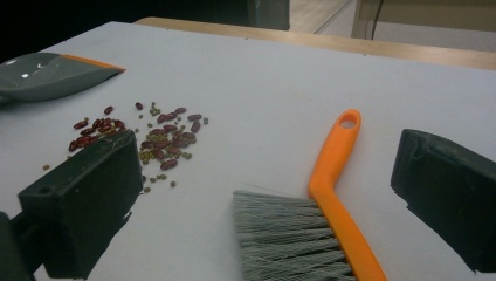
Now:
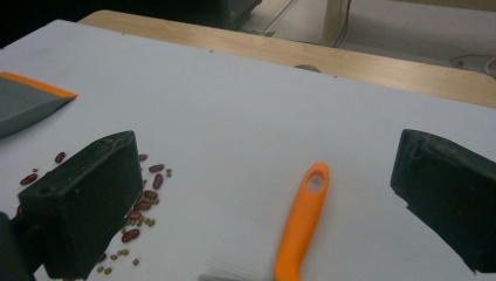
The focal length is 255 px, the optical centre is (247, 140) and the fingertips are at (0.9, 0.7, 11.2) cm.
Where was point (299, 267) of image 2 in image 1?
[335, 185]
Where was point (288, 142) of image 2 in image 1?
[320, 98]
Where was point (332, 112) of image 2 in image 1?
[363, 79]
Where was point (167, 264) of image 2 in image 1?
[203, 187]
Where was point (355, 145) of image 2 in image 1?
[386, 101]
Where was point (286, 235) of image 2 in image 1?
[320, 161]
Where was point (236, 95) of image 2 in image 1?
[270, 68]
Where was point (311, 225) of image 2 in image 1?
[345, 153]
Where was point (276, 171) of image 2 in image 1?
[309, 119]
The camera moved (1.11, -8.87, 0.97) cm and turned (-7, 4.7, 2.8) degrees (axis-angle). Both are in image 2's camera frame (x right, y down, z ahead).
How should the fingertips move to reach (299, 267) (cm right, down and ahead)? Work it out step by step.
In image 1: (335, 185)
Lens distortion: small
Corrected for the turn = (335, 185) rotated by (7, -4.7, -2.8) degrees = (312, 149)
Shift in y = 149 - 267 = -118 px
Pixels from centre = 149 - 140 = 9 px
Depth = (focal length * move down - pixels from centre * move ahead) / shift = (255 * (-8.87) - 9 * 0.97) / (-118) = (-2261.85 - 8.73) / (-118) = -2270.58 / (-118) = 19.2 cm
Right of the camera = (x - centre x) * depth / focal length = (299 - 247) * 19.2 / 255 = 3.9 cm
Down from the camera = (y - centre y) * depth / focal length = (267 - 140) * 19.2 / 255 = 9.6 cm
Offset = (right, down, depth) - fingertips = (3.9, 9.6, 19.2) - (0.9, 0.7, 11.2) = (3.0, 8.9, 8.0) cm
Would closing now pinch that exact spot? no
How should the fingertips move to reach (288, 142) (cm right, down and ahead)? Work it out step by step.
In image 1: (320, 98)
Lens distortion: small
Corrected for the turn = (320, 98) rotated by (7, -4.7, -2.8) degrees = (297, 63)
Shift in y = 63 - 142 = -79 px
Pixels from centre = 63 - 140 = -77 px
Depth = (focal length * move down - pixels from centre * move ahead) / shift = (255 * (-8.87) - (-77) * 0.97) / (-79) = (-2261.85 - (-74.69)) / (-79) = -2187.16 / (-79) = 27.7 cm
Right of the camera = (x - centre x) * depth / focal length = (288 - 247) * 27.7 / 255 = 4.5 cm
Down from the camera = (y - centre y) * depth / focal length = (142 - 140) * 27.7 / 255 = 0.2 cm
Offset = (right, down, depth) - fingertips = (4.5, 0.2, 27.7) - (0.9, 0.7, 11.2) = (3.6, -0.5, 16.5) cm
Would closing now pinch that exact spot? no
